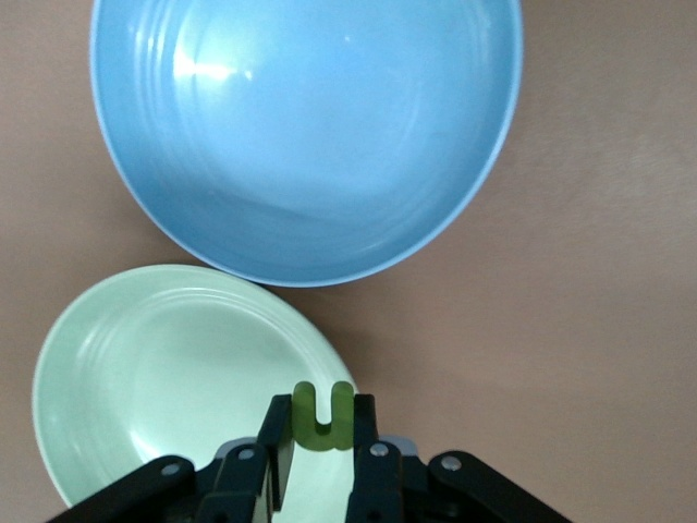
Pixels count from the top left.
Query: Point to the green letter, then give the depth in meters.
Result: (323, 438), 0.146m
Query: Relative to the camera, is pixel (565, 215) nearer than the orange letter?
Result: not in this picture
